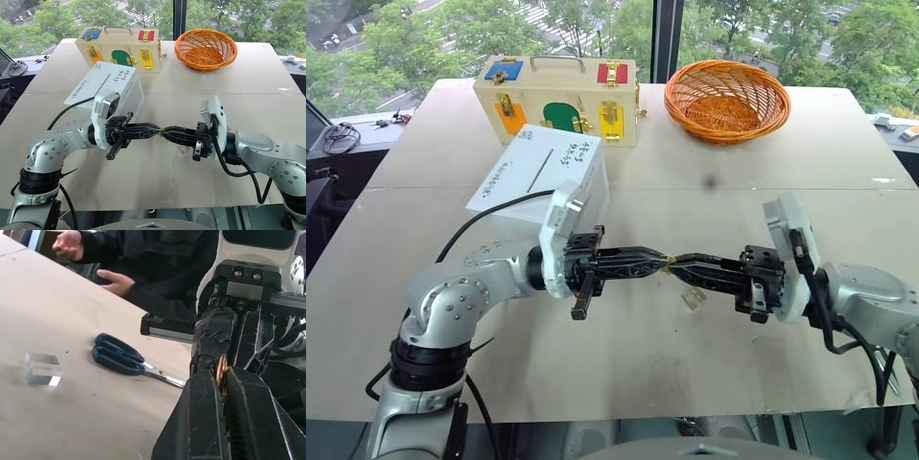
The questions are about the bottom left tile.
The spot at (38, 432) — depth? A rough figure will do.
~26 centimetres
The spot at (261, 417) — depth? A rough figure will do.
~6 centimetres
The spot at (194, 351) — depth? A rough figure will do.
~12 centimetres
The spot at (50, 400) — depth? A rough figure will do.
~30 centimetres
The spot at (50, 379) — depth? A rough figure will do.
~32 centimetres
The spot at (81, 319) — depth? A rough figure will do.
~49 centimetres
